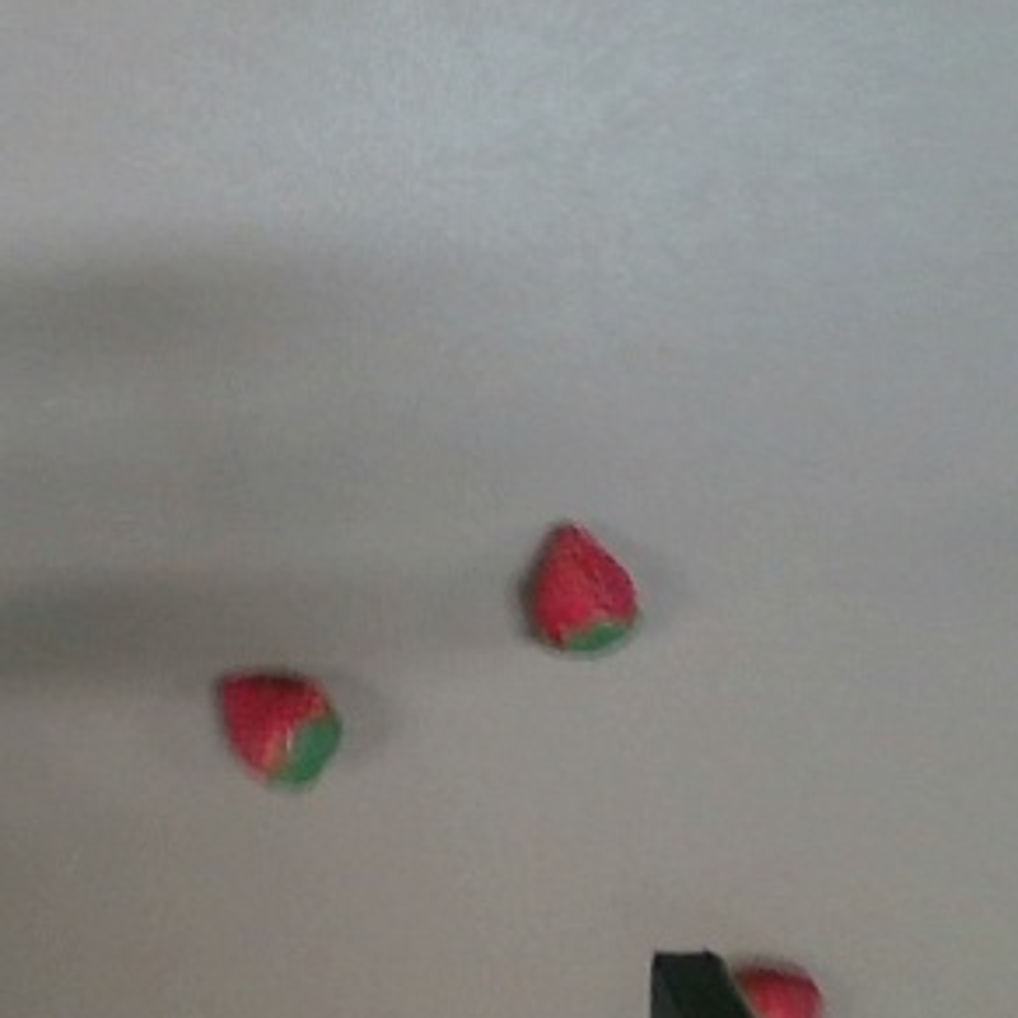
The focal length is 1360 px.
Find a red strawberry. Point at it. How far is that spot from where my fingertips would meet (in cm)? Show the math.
Where the fingertips would meet: at (255, 981), depth ≈ 16.4 cm
Red strawberry: at (582, 589), depth ≈ 39.0 cm
Ahead = object depth - fingertip depth = 39.0 - 16.4 = 22.6 cm
Right of the fingertips ≈ 7.9 cm
Down from the fingertips ≈ -3.1 cm
Straight-line distance = √(ahead² + right² + down²) = √(22.6² + 7.9² + (-3.1)²) = 24.1 cm
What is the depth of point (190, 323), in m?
0.394
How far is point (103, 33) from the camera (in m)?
0.376
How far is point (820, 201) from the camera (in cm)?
38.6
